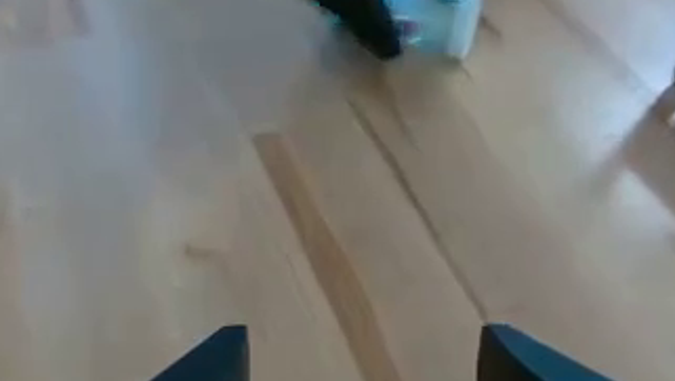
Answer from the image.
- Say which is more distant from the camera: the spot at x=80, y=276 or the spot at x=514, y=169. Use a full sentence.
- For the spot at x=80, y=276 versus the spot at x=514, y=169, the deeper object is the spot at x=514, y=169.
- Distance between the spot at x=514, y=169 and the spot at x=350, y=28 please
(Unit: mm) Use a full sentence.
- Between the spot at x=514, y=169 and the spot at x=350, y=28, the distance is 90 millimeters.
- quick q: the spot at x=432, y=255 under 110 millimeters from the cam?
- no
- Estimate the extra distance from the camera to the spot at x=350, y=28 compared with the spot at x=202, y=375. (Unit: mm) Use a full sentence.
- The depth of the spot at x=350, y=28 minus the depth of the spot at x=202, y=375 comes out to 206 millimeters.
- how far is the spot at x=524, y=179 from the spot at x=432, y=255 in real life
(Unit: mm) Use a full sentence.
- As the crow flies, the spot at x=432, y=255 to the spot at x=524, y=179 is 54 millimeters.
